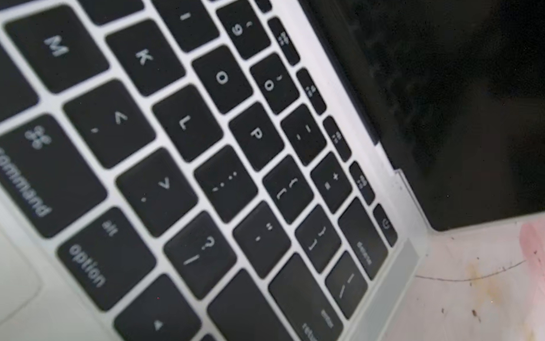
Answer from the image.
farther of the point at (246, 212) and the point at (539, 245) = the point at (539, 245)
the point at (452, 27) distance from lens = 13.5 cm
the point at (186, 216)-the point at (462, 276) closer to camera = the point at (186, 216)
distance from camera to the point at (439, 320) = 18.1 cm
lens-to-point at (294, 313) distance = 12.1 cm
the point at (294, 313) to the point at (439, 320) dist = 9.7 cm
